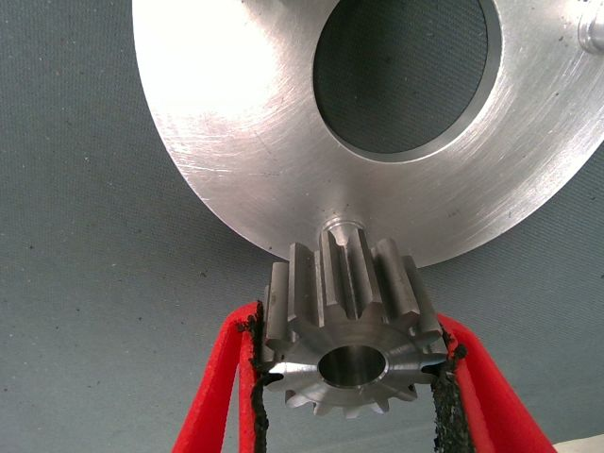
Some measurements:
[request] What's the z-distance of the carrier disc at pixel 227,123 from the camera, in millimeters? Don't use digits.
[reply] One hundred two millimetres
[request] What is the true 3D distance from the carrier disc at pixel 227,123 to the planetary gear at pixel 347,326, in millimeters? Don't use digits.
[reply] Sixty-four millimetres
[request] Find the distance between the carrier pin at pixel 342,227 and the camera. [millimeters] Don't use digits.
[reply] One hundred twenty-two millimetres
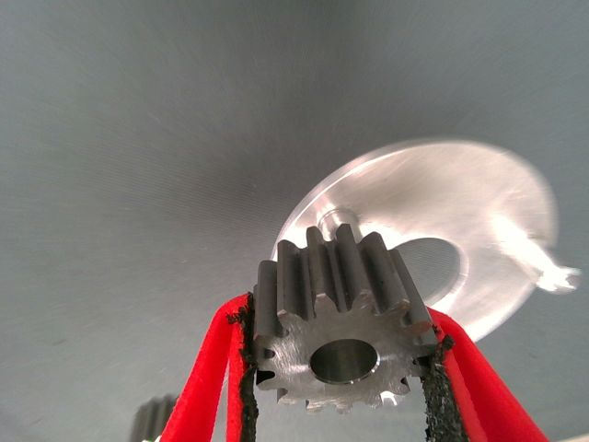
[request] What's the z-distance of the spot at 40,43 from the camera, in millimeters? Don't use digits.
[reply] One hundred two millimetres
[request] What is the true 3D distance from the spot at 527,375 to the dark grey toothed gear at pixel 340,332, in millimeters? Don't use digits.
[reply] Two hundred forty-one millimetres
[request] Find the distance between the dark grey toothed gear at pixel 340,332 and the camera. [millimeters] Don't use digits.
[reply] Seventy-four millimetres
